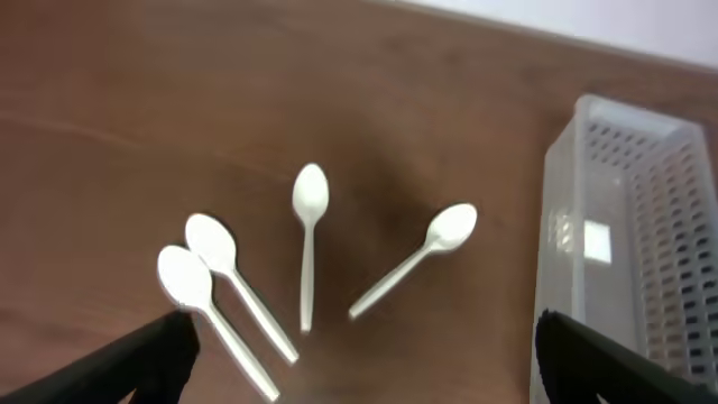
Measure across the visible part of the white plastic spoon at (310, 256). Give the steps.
Real size ≈ 16.9 cm
Endpoints: (310, 164), (310, 330)
Apparent size = 330 − 164 = 166 px
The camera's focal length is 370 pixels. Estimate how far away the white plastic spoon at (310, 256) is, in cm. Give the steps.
Distance from the camera = focal length × real size ÷ apparent size = 370 × 16.9 ÷ 166 = 37.7 cm
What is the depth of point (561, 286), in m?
0.309
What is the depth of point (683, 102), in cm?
51.1
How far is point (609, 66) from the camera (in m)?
0.529
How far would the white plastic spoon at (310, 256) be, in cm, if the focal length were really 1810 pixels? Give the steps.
Distance from the camera = focal length × real size ÷ apparent size = 1810 × 16.9 ÷ 166 = 184.3 cm
